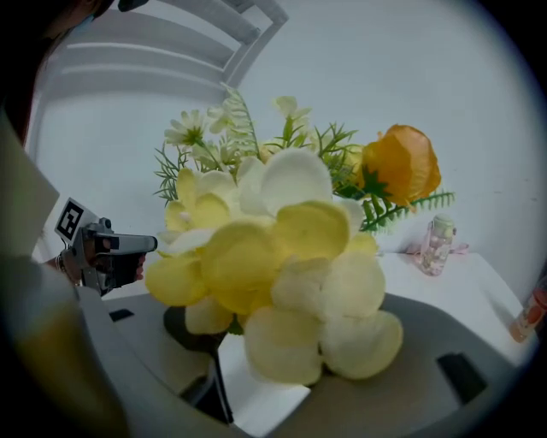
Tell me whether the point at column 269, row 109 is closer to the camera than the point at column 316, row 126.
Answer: no
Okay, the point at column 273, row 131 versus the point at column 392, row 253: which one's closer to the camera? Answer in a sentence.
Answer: Out of the point at column 273, row 131 and the point at column 392, row 253, closest to the camera is the point at column 392, row 253.
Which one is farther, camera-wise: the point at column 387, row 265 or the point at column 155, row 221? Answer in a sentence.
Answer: Between the point at column 387, row 265 and the point at column 155, row 221, the one lying at greater depth is the point at column 155, row 221.
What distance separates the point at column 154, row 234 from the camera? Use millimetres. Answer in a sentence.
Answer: The point at column 154, row 234 sits 398 millimeters from the camera.
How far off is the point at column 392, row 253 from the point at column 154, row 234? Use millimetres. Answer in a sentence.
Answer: The Euclidean distance from the point at column 154, row 234 to the point at column 392, row 253 measures 940 millimeters.
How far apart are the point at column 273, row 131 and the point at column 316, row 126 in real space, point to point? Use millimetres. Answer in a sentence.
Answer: The vector from the point at column 273, row 131 to the point at column 316, row 126 has a length of 198 millimeters.
